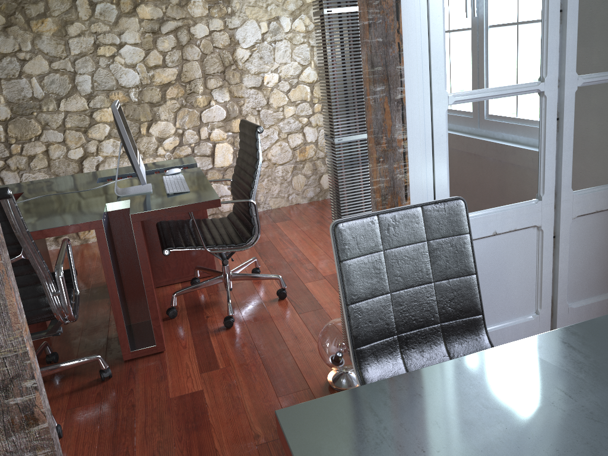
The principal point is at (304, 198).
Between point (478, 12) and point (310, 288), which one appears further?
point (310, 288)

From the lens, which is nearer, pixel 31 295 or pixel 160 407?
pixel 31 295

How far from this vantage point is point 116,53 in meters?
4.17

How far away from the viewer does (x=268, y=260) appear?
12.0ft

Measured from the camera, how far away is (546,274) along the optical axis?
6.99 feet

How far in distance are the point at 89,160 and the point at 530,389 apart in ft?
13.0

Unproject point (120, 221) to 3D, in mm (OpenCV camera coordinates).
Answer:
(-948, 116, 2712)

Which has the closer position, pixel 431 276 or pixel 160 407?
pixel 431 276

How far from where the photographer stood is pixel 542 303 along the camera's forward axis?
7.09ft

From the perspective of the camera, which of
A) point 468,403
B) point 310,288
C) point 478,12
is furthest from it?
point 310,288

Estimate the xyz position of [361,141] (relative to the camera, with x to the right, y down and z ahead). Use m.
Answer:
(0.19, -0.19, 1.74)

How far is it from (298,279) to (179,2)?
2478 mm

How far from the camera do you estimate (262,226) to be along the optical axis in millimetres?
4402

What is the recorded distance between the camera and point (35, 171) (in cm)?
419

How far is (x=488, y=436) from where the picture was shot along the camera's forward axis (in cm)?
97

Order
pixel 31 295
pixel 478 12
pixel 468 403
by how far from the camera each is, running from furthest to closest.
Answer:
1. pixel 31 295
2. pixel 478 12
3. pixel 468 403

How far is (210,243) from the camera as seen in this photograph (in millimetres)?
2763

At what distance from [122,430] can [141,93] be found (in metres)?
2.90

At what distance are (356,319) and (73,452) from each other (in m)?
1.32

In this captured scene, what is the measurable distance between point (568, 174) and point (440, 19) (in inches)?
32.5

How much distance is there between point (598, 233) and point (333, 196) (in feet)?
3.89

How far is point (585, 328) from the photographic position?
1.28 m

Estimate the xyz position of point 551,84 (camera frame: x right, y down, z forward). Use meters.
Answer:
(0.91, -0.42, 1.93)
